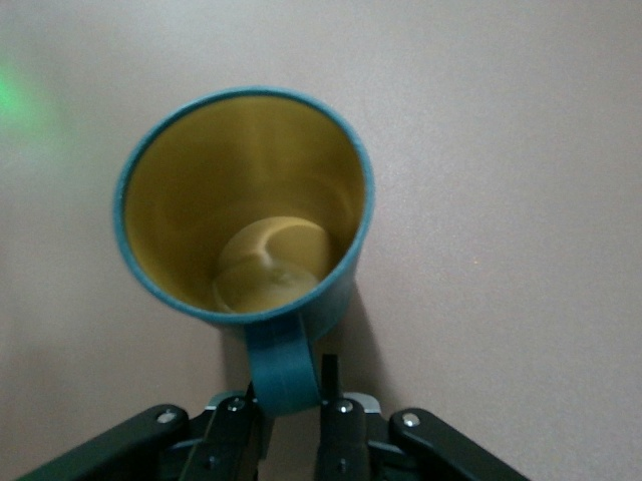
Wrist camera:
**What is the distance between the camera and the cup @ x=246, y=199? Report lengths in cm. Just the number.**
18.0

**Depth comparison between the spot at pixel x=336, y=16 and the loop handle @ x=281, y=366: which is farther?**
spot at pixel x=336, y=16

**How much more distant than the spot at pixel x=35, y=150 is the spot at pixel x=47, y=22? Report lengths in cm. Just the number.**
7.1

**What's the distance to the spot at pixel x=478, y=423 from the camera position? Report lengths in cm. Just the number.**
16.7

